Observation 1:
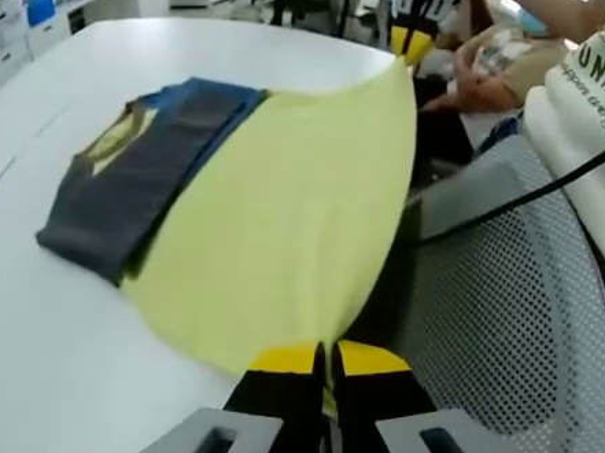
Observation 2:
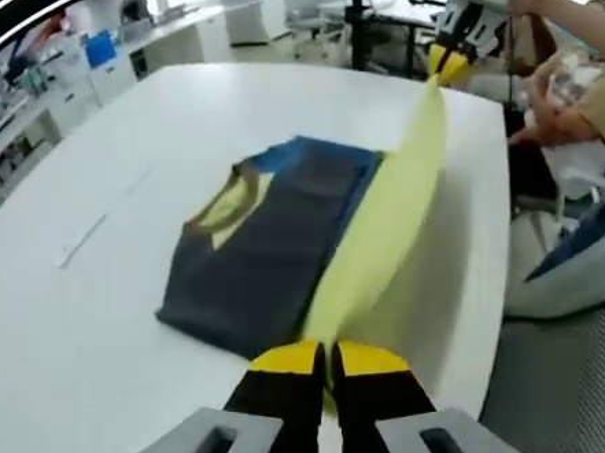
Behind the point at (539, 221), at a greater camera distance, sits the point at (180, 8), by 72.8 inches.
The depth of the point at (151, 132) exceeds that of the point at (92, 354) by 12.2 inches.
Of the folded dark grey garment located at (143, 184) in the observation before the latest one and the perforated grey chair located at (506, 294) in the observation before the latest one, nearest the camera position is the perforated grey chair.
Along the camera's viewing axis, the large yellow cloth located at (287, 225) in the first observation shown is 9.6 inches out.
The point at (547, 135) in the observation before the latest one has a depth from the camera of 5.3 inches.
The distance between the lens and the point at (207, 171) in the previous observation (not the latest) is 11.9 inches.
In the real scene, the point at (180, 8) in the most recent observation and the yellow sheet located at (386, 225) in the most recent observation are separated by 176.0 inches, point to point.
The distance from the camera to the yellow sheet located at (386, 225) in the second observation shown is 5.8 inches.
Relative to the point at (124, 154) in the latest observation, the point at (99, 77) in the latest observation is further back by 42.7 inches.
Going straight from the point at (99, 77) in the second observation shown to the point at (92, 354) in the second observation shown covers 89.9 inches.
